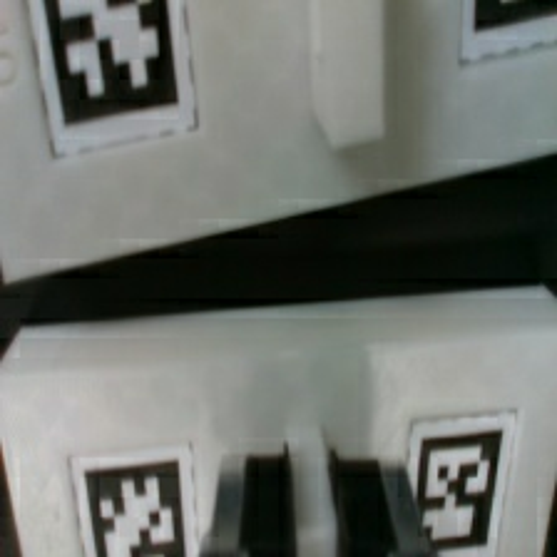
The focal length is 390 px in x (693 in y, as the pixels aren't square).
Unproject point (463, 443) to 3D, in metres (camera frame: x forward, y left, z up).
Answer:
(0.079, -0.036, -0.019)

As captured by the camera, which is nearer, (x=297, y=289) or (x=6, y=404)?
(x=6, y=404)

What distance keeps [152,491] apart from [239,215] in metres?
0.04

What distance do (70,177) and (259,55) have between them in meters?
0.04

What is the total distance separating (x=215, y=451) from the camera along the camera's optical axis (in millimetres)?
76

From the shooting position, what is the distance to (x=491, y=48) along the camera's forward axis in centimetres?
7.3

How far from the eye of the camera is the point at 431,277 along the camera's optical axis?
0.10 meters

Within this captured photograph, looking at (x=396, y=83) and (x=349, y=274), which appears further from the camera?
(x=349, y=274)

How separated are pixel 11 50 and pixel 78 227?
0.02 m

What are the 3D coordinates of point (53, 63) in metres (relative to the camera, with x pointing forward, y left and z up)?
(0.067, 0.039, 0.020)

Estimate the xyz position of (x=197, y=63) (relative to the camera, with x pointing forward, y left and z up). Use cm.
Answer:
(6.9, 1.5, 2.1)

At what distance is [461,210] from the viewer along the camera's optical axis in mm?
93

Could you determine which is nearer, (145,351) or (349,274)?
(145,351)

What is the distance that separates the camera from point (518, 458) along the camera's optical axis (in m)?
0.08

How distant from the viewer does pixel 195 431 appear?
7.5 cm

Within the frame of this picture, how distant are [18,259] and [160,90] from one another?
3.2cm

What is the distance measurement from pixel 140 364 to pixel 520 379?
73mm

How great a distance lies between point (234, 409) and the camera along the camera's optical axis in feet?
0.24

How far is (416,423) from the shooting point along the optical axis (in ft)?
0.25

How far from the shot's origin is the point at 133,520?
7.8 cm

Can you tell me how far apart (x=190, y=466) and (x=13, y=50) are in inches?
2.01
